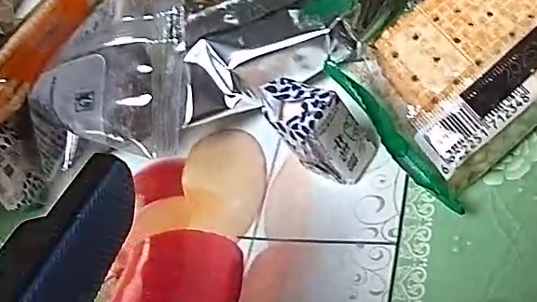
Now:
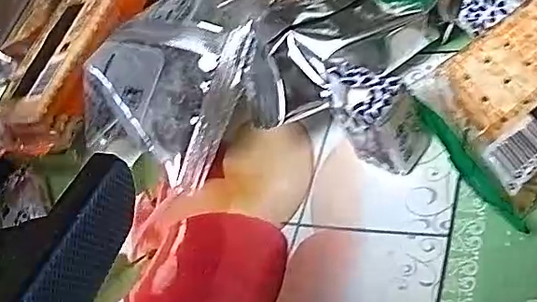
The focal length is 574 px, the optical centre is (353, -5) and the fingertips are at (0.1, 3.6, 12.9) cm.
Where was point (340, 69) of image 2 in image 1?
[275, 84]
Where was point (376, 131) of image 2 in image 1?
[313, 144]
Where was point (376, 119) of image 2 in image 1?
[310, 132]
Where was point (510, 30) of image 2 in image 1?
[439, 4]
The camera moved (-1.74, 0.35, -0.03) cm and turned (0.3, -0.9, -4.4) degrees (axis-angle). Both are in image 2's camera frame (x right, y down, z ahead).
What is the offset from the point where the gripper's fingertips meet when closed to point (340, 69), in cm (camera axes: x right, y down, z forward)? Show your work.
In image 1: (275, 84)
Lens distortion: small
Without the rotation = (275, 84) rotated by (-0.3, 0.9, 4.4) degrees = (277, 81)
Disparity in x = 277 - 340 = -63 px
Pixels from centre = 277 - 353 = -76 px
Depth = (focal length * move right - pixels from centre * move ahead) / disparity = (574 * (-1.74) - (-76) * (-0.03)) / (-63) = (-998.76 - 2.28) / (-63) = -1001.04 / (-63) = 15.9 cm
Right of the camera = (x - centre x) * depth / focal length = (340 - 353) * 15.9 / 574 = -0.4 cm
Down from the camera = (y - centre y) * depth / focal length = (69 - (-5)) * 15.9 / 574 = 2.0 cm
From the fingertips = (right, down, depth) - fingertips = (-0.4, 2.0, 15.9) - (0.1, 3.6, 12.9) = (-0.5, -1.6, 3.0) cm
Would the fingertips close on that exact spot? no
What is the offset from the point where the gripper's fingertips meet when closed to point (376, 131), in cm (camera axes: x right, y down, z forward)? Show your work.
In image 1: (313, 144)
Lens distortion: small
Without the rotation = (313, 144) rotated by (-0.3, 0.9, 4.4) degrees = (311, 144)
Disparity in x = 311 - 376 = -65 px
Pixels from centre = 311 - 353 = -42 px
Depth = (focal length * move right - pixels from centre * move ahead) / disparity = (574 * (-1.74) - (-42) * (-0.03)) / (-65) = (-998.76 - 1.26) / (-65) = -1000.02 / (-65) = 15.4 cm
Right of the camera = (x - centre x) * depth / focal length = (376 - 353) * 15.4 / 574 = 0.6 cm
Down from the camera = (y - centre y) * depth / focal length = (131 - (-5)) * 15.4 / 574 = 3.6 cm
From the fingertips = (right, down, depth) - fingertips = (0.6, 3.6, 15.4) - (0.1, 3.6, 12.9) = (0.5, 0.0, 2.5) cm
Would the fingertips close on that exact spot? no
